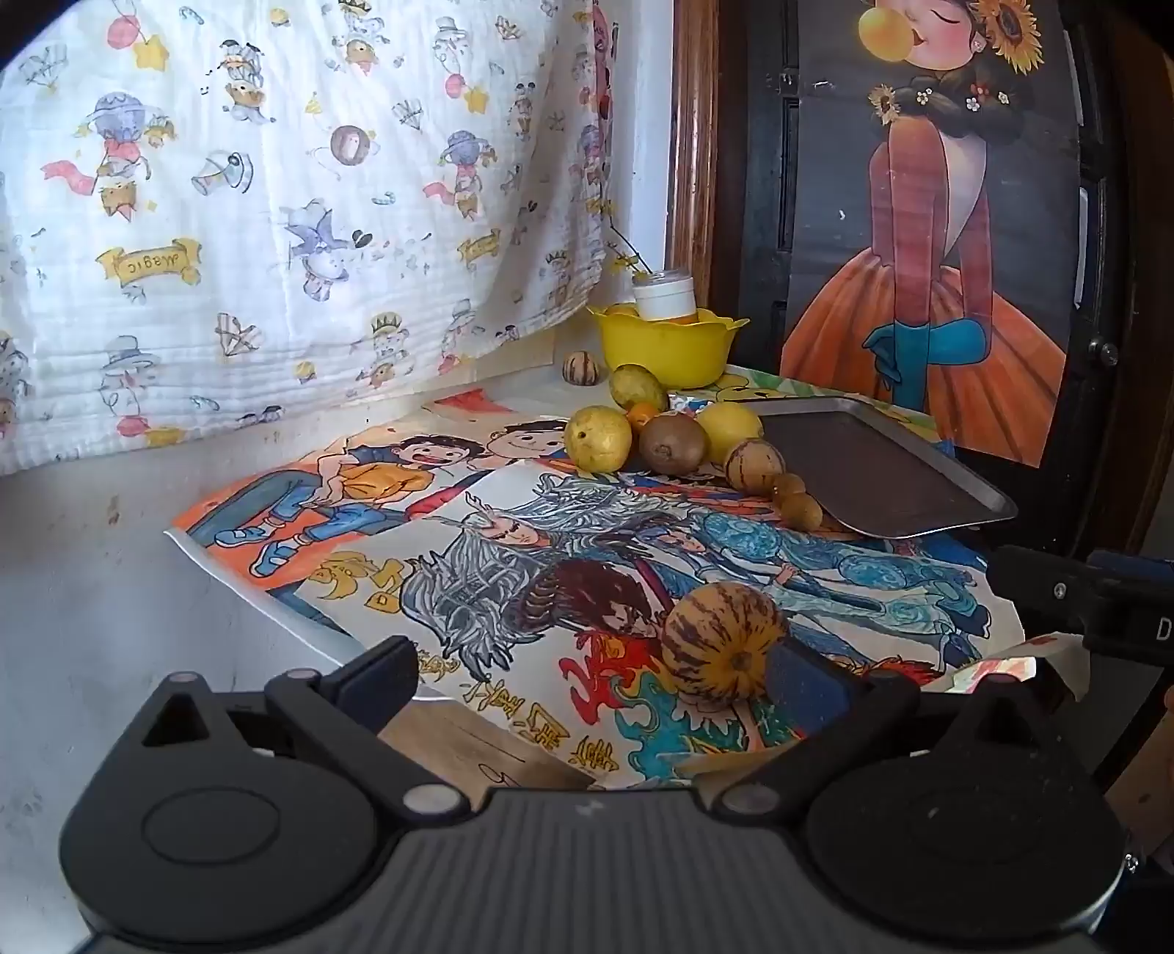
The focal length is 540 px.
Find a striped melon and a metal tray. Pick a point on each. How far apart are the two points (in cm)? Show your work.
Striped melon: at (719, 634), depth: about 19.8 cm
Metal tray: at (870, 472), depth: about 45.8 cm
Offset in the image plane: about 22.7 cm
Depth offset = 45.8 - 19.8 = 26.0 cm
Straight-line distance = sqrt(offset in the image plane^2 + depth offset^2) = sqrt(22.7^2 + 26.0^2) = 34.5 cm
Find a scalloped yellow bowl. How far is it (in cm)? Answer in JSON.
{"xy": [687, 356], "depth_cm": 66.3}
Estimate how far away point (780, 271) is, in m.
0.93
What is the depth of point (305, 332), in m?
0.33
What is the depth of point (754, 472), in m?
0.40
